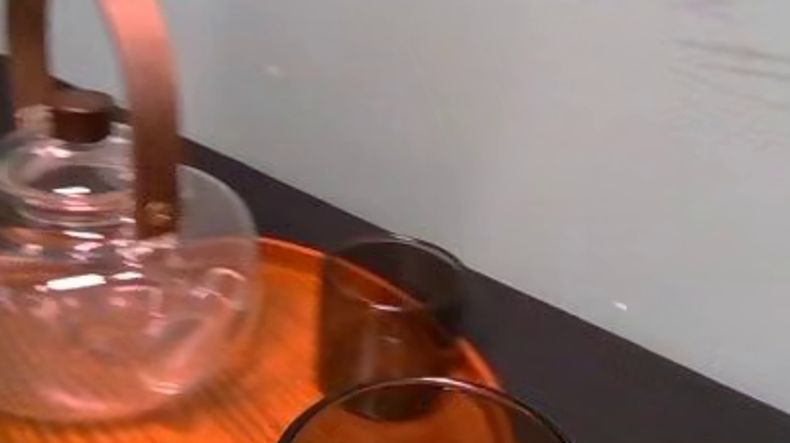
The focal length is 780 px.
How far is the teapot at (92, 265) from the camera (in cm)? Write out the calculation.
Physical size ~ 15.9 cm
Endpoints: (44, 421), (167, 30)
Size in the image = sqrt((167 - 44)**2 + (421 - 30)**2) = 410 px
Depth = focal length * physical size / size in the image = 780 * 15.9 / 410 = 30.2 cm
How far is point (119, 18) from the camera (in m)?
0.262
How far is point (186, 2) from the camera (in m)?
0.606
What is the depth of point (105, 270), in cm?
29.5
